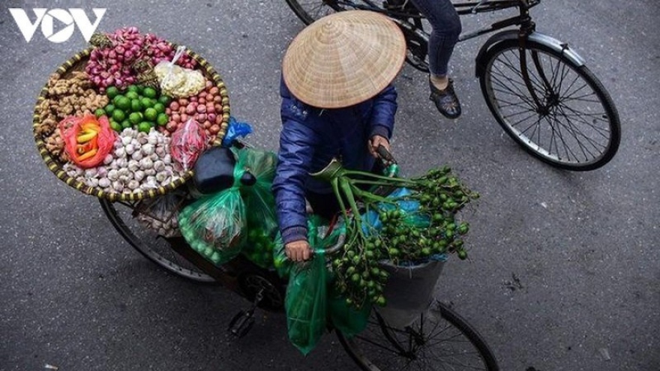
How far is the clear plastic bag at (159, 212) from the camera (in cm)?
351.2
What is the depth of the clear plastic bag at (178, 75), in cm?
363.5
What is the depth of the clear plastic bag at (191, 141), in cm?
338.7
